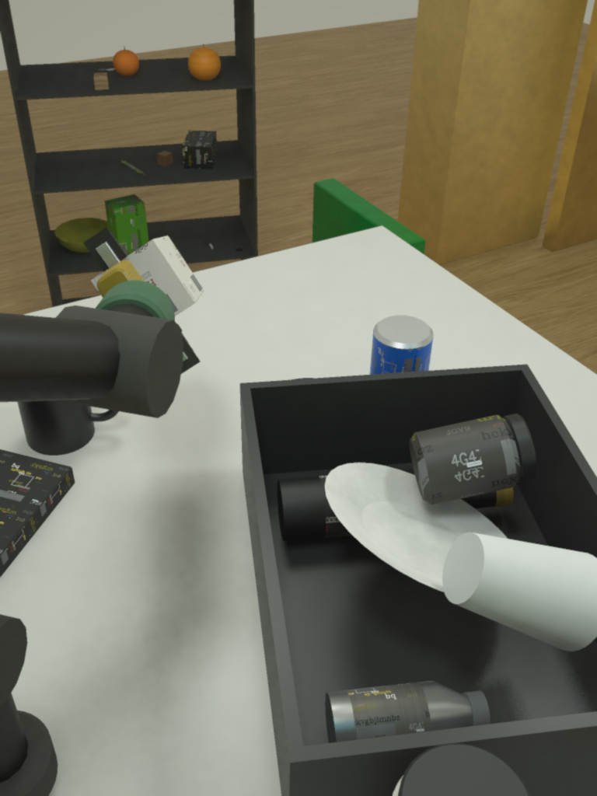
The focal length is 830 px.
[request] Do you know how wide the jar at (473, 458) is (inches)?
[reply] 2.6 inches.
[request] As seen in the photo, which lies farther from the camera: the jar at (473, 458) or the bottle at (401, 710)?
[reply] The jar.
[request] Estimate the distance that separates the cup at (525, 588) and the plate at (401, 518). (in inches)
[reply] 6.7 inches.
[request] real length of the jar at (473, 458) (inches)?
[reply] 4.2 inches.
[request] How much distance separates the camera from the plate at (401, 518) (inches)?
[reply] 29.2 inches.
